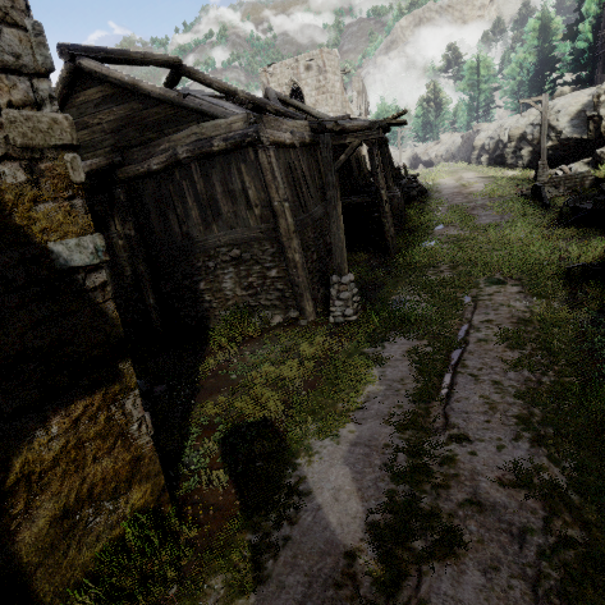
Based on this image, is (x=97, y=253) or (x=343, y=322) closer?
(x=97, y=253)

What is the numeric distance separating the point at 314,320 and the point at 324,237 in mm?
4222

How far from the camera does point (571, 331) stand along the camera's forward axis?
8.51 meters

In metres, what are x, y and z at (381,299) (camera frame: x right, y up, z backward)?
(2.34, 0.07, -11.98)

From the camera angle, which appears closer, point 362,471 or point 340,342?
point 362,471

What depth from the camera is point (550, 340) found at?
828cm

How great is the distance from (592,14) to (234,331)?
45.6 m

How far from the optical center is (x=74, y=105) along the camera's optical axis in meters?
12.2

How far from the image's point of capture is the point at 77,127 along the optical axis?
40.9ft

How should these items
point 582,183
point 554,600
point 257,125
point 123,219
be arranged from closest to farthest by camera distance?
point 554,600, point 257,125, point 123,219, point 582,183

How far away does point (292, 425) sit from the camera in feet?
24.3

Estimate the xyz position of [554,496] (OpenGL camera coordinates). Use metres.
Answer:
(3.16, -2.43, -4.96)

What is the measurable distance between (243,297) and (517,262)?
27.1 ft

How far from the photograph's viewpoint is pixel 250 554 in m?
5.07

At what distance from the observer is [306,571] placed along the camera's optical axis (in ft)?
15.5

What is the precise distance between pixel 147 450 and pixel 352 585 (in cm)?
318

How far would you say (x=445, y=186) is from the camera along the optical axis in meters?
28.0

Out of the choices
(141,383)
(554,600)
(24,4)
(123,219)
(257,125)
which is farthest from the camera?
(123,219)

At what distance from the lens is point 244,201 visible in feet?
37.6

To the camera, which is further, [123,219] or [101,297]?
[123,219]

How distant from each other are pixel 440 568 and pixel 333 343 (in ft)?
20.0

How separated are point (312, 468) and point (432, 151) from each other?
63.3 m

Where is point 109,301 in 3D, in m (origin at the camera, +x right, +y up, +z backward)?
(-2.41, 0.01, -5.19)
